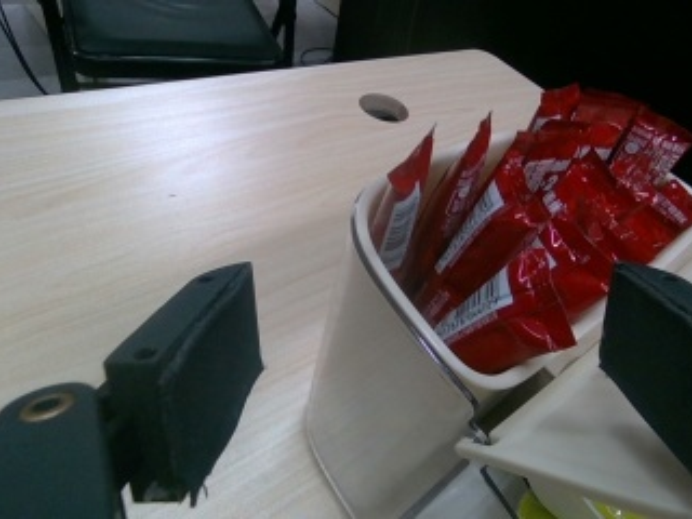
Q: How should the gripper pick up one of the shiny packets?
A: Pinch it gently by one end and lift it straight up so the wrapper doesn't tear.
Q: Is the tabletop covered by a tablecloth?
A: No, the tabletop is bare with a light wood-grain finish.
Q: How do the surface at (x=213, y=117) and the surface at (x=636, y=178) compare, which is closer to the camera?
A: The surface at (x=636, y=178)
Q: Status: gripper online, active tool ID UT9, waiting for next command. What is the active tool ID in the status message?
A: The active tool ID is UT9.
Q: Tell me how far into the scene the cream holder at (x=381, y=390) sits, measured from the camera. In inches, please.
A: 5.6 in
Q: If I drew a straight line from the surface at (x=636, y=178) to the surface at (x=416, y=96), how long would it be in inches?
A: 13.8 in
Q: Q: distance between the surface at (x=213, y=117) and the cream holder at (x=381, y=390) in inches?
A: 12.0 in
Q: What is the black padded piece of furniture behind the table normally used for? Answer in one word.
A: Sitting
